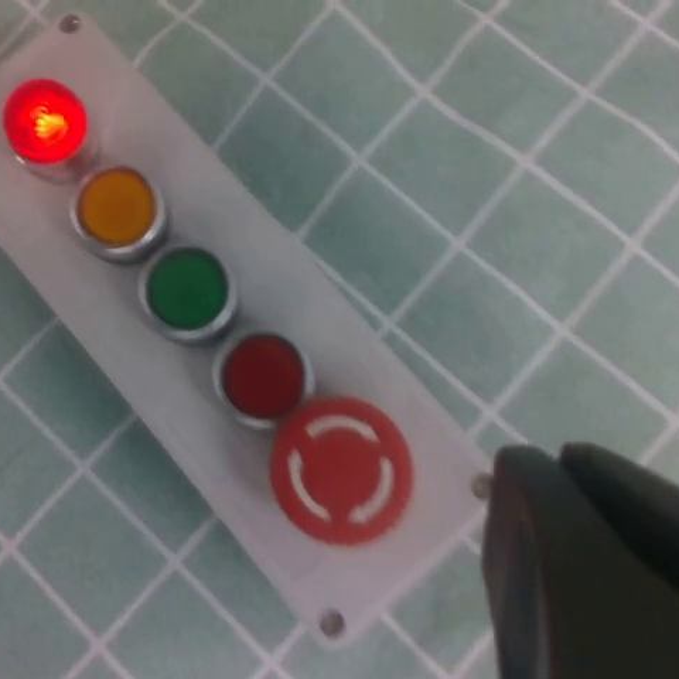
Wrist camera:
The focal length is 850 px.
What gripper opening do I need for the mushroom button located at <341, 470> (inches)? 1.5 in.
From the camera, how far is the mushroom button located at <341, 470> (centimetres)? 23.5 cm.
